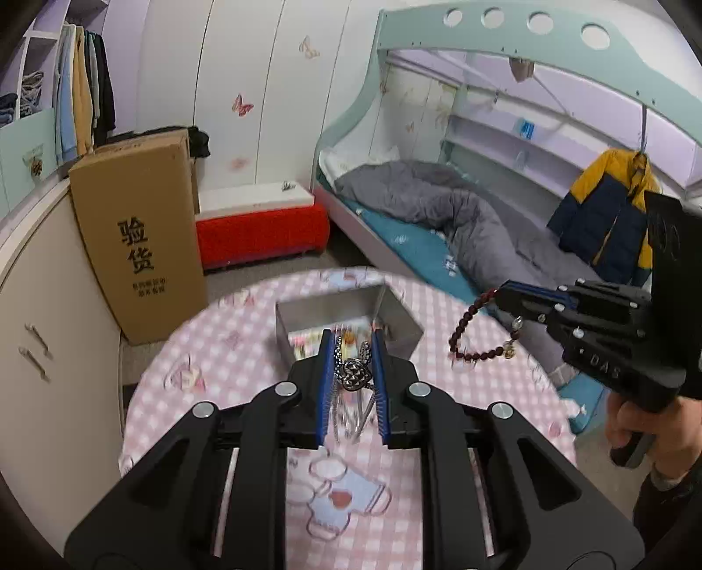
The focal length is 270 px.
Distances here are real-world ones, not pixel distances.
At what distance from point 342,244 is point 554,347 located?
57.08 inches

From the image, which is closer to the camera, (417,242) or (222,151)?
(417,242)

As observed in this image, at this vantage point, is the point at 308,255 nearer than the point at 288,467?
No

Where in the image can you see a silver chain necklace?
[355,375]

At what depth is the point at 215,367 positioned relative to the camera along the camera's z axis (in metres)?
0.27

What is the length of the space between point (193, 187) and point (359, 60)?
1.22 metres

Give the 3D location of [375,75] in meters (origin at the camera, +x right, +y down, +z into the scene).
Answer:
(0.145, -1.239, 1.393)

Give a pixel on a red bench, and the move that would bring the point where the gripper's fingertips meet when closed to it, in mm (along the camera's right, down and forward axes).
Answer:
(259, 228), offset (-481, -252, 1190)

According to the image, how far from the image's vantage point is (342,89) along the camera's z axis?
1.39m

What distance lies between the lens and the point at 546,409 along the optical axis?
10.81 inches

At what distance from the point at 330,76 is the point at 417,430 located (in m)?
1.72

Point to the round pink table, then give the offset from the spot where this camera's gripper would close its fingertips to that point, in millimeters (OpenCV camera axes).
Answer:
(210, 359), offset (-166, 69, 142)

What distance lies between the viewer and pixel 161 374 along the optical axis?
0.24 metres

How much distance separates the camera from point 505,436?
0.174ft

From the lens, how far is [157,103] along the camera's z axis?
903mm

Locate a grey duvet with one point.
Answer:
(460,219)

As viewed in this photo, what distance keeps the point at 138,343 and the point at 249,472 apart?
130.4 cm

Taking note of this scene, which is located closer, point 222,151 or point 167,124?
point 167,124

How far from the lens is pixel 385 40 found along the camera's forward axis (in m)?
1.18

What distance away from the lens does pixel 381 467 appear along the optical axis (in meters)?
0.21

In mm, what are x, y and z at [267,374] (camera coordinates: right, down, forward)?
(-96, 117, 277)

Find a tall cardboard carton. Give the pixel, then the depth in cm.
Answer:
(140, 236), 70.2 cm
